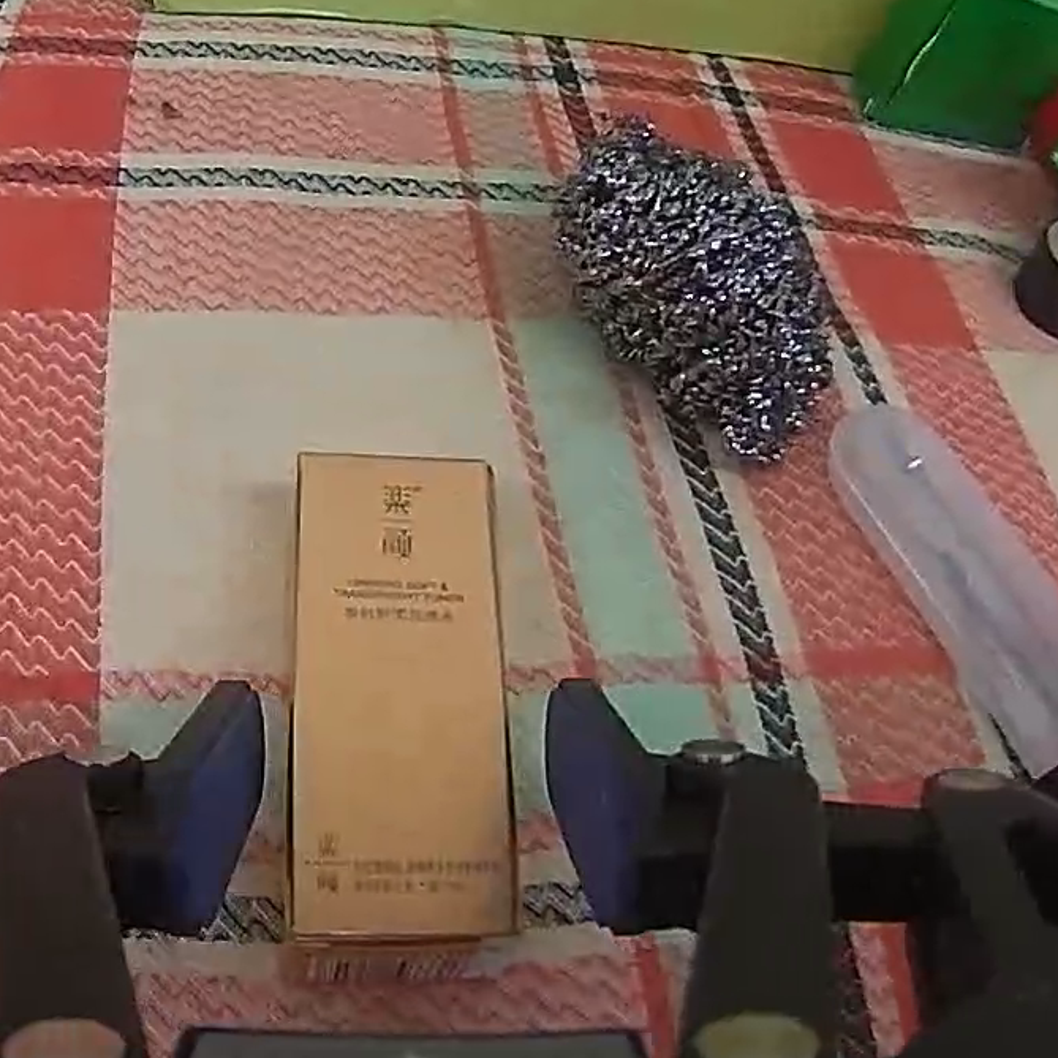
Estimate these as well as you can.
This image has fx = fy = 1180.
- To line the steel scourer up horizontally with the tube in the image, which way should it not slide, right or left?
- Left
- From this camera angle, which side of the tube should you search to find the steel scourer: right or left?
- Left
